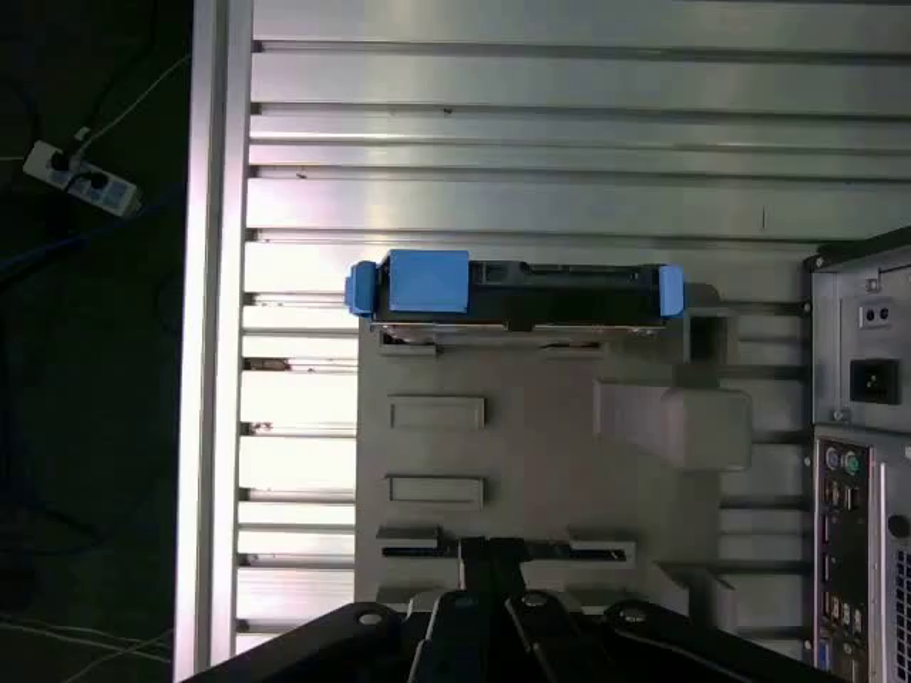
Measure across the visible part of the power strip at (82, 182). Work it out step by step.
Physical span ~ 7.3 cm
Edge pixels: (76, 197), (91, 165)
Apparent span = sqrt((91 - 76)**2 + (197 - 165)**2) = 35 px
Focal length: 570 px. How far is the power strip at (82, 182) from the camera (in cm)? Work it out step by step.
Distance = focal length * physical span / apparent span = 570 * 7.3 / 35 = 118.9 cm
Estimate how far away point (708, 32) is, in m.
0.351
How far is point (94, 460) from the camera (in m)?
1.163
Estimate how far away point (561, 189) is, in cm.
34.9
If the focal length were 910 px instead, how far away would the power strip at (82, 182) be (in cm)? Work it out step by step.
Distance = focal length * physical span / apparent span = 910 * 7.3 / 35 = 189.8 cm
